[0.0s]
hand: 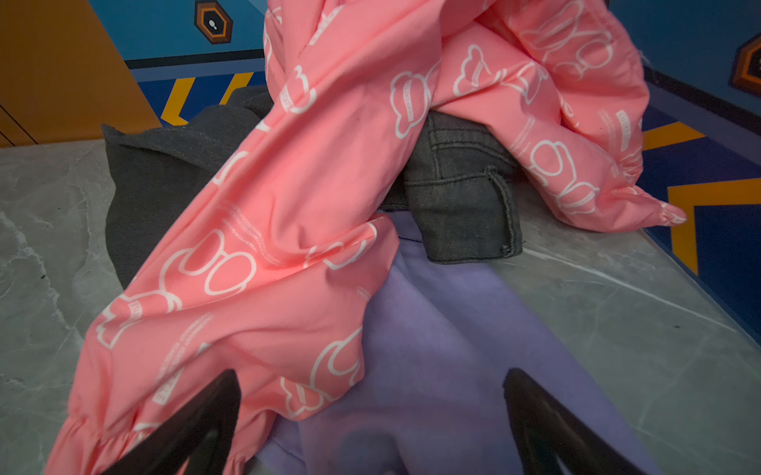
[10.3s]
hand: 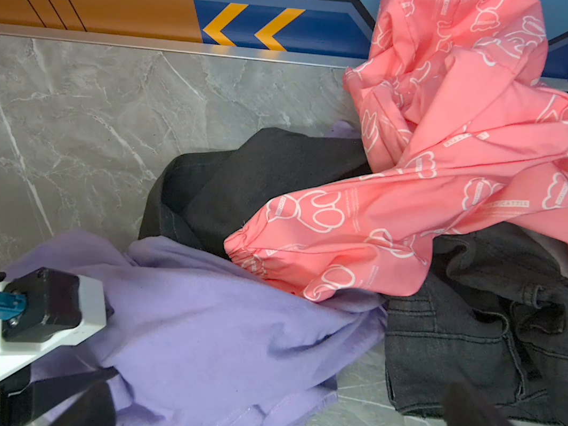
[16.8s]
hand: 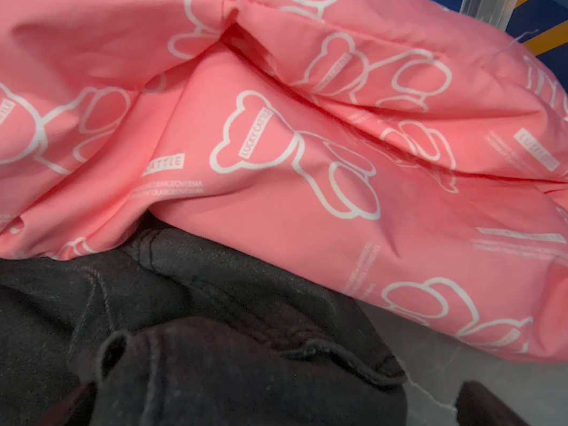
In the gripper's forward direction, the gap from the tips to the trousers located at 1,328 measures 5.7 centimeters.
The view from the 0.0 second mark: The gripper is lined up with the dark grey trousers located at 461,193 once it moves 5.5 centimeters right and 3.4 centimeters up.
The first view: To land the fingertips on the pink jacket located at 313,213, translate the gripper 2.6 centimeters left, 3.6 centimeters up and 5.6 centimeters forward.
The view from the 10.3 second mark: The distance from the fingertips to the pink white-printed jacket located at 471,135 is 25.5 centimeters.
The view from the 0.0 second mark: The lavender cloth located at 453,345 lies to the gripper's right.
